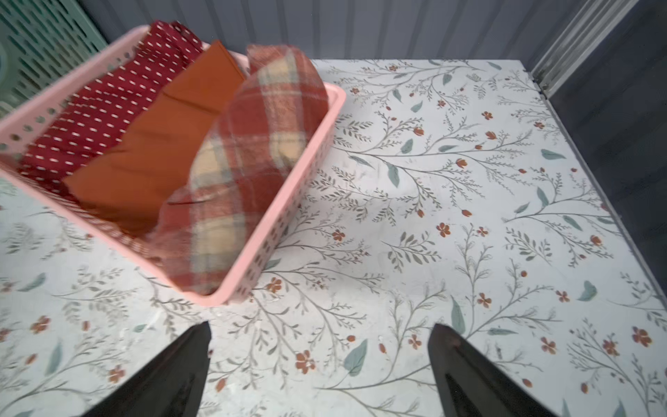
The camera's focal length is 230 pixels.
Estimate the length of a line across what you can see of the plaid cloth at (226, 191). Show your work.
Actual span ≈ 26.6 cm
Opposite edges: (176, 285), (302, 52)
Apparent span = √((302 - 176)² + (285 - 52)²) = 265 px
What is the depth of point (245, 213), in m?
0.226
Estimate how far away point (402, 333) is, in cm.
24.4
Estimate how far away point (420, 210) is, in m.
0.314
